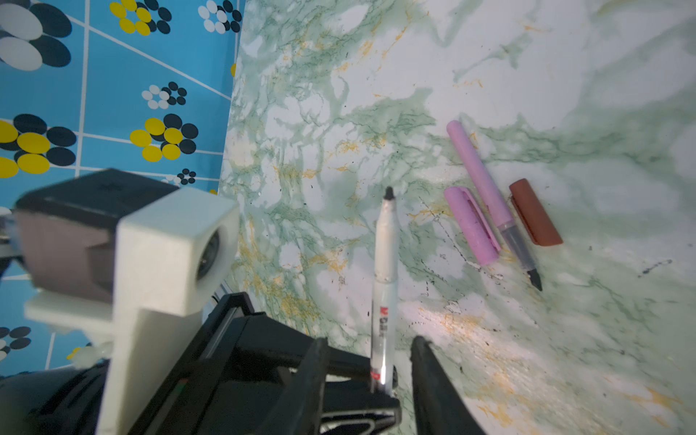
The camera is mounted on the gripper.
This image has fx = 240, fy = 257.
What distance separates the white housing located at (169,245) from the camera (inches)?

Around 2.6 inches.

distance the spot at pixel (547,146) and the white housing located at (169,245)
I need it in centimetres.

Looks like 19.4 centimetres.

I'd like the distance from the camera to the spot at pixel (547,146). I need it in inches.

The spot at pixel (547,146) sits about 6.0 inches away.

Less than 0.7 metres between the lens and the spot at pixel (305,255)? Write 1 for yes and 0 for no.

1

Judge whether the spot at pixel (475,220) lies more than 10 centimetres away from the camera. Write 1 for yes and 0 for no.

1

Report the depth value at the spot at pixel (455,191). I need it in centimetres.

Approximately 17.9 centimetres.

